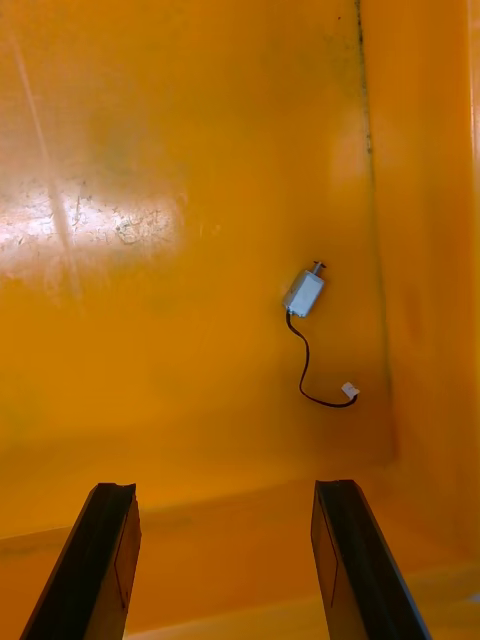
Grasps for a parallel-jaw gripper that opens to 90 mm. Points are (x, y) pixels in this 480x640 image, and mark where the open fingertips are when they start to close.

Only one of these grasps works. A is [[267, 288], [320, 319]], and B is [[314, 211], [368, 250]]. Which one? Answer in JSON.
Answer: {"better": "A", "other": "misses"}

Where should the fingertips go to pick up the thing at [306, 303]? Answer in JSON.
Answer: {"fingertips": [[276, 269], [331, 304]]}

